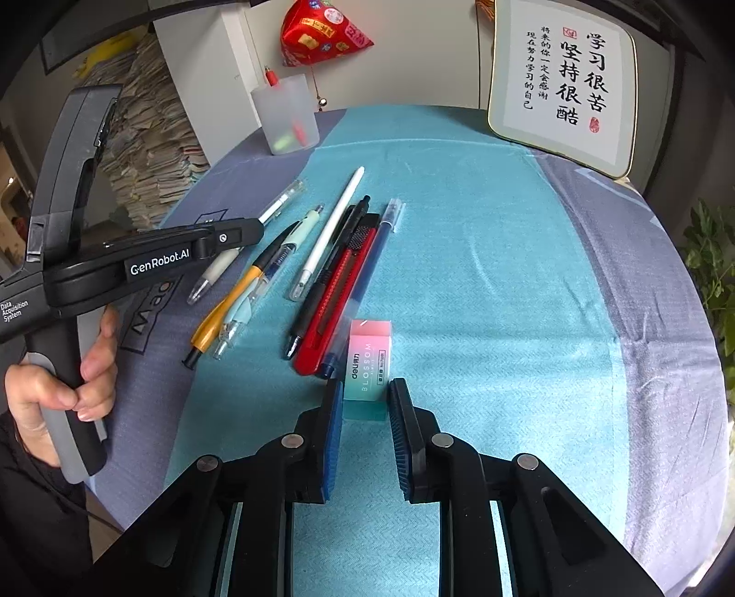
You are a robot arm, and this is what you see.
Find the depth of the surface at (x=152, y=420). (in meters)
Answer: 0.132 meters
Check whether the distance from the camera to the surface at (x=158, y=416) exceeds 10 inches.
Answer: no
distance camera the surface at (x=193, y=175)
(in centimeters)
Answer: 85.5 centimeters
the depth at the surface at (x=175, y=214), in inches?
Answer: 10.7 inches
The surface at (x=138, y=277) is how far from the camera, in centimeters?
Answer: 8.4 centimeters
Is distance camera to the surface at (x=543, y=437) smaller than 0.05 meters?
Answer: no
